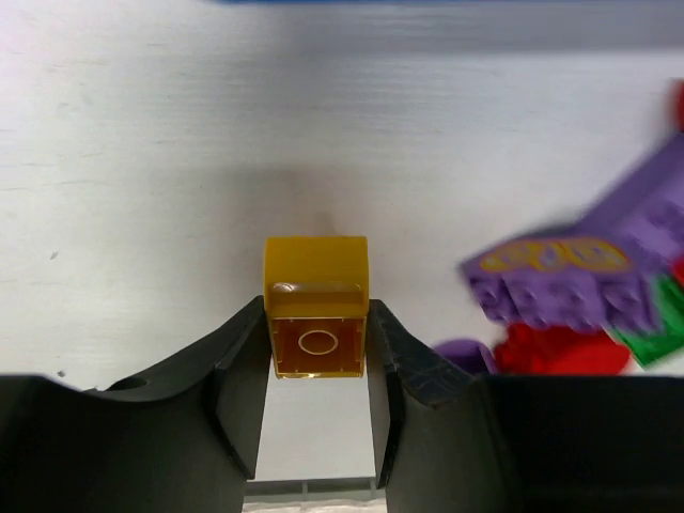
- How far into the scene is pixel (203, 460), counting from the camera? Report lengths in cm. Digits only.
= 7
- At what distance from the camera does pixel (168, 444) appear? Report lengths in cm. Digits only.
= 6
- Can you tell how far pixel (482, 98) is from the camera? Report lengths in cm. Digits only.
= 14
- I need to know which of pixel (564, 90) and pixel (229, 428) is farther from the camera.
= pixel (564, 90)
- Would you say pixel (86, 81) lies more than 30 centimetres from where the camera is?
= No
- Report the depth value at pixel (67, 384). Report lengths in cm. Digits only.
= 21
